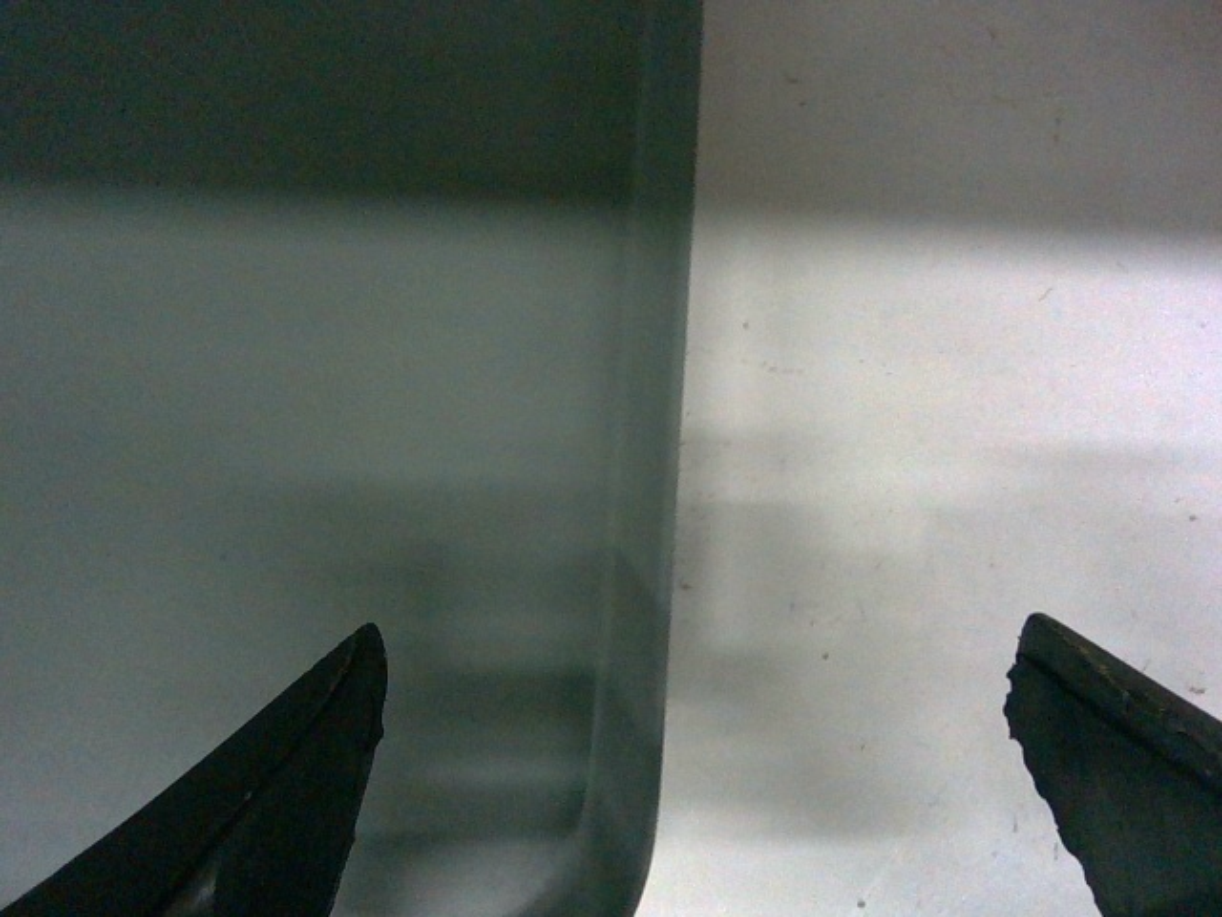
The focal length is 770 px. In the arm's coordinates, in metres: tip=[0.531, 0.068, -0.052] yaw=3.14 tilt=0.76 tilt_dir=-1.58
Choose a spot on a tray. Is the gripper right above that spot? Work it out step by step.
Tray: pixel (308, 423)
Spot straight below the gripper: (680, 646)
Gap right in the picture ≈ -0.064 m
Gap up in the picture ≈ 0.037 m
Picture right, in the arm's axes = (cos(yaw), sin(yaw)) = (cos(3.14), sin(3.14)) = (-1.000, 0.002)
Picture up, in the arm's axes = (-sin(yaw), cos(yaw)) = (-0.002, -1.000)
Move = gap right × picture right + gap up × picture up = -0.064 × (-1.000, 0.002) + 0.037 × (-0.002, -1.000) = (0.064, -0.037) m
New position = tip + move = (0.531, 0.068) + (0.064, -0.037) = (0.595, 0.031) m
Length of the move = √(0.064² + (-0.037)²) = 0.074 m
Lined up (within 0.02 m)? 0.074 ≥ 0.02, so no
